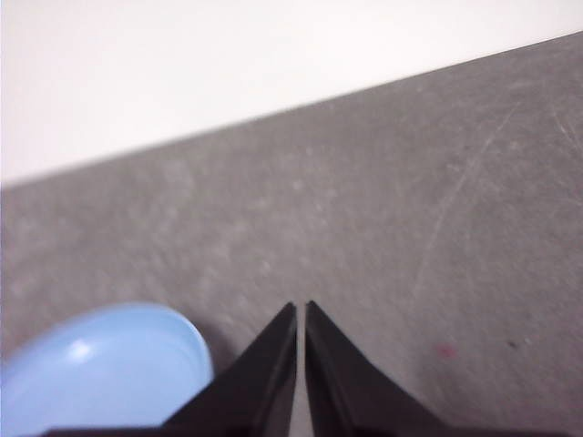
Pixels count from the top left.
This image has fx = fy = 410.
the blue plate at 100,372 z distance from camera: 302 millimetres
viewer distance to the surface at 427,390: 230 millimetres
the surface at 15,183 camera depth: 757 millimetres
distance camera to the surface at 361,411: 70 millimetres
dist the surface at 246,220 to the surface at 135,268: 120 millimetres
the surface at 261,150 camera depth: 577 millimetres
